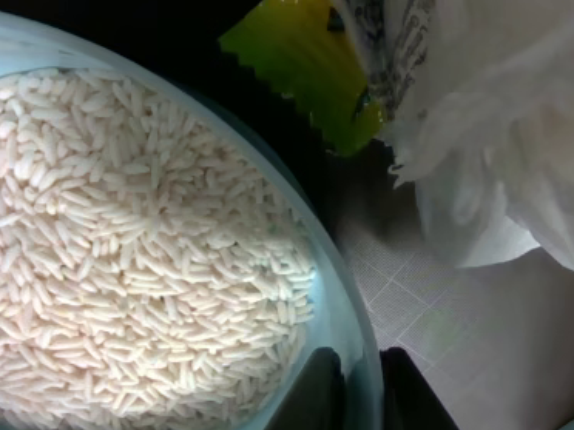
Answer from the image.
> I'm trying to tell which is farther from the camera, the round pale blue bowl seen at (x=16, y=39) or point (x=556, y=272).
Point (x=556, y=272)
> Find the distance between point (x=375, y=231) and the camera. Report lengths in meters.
0.112 meters
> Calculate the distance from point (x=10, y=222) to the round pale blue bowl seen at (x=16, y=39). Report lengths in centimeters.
3.5 centimeters
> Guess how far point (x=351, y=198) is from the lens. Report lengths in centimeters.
11.0 centimeters
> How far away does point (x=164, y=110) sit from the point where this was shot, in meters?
0.094 meters
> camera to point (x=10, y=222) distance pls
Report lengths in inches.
4.0 inches
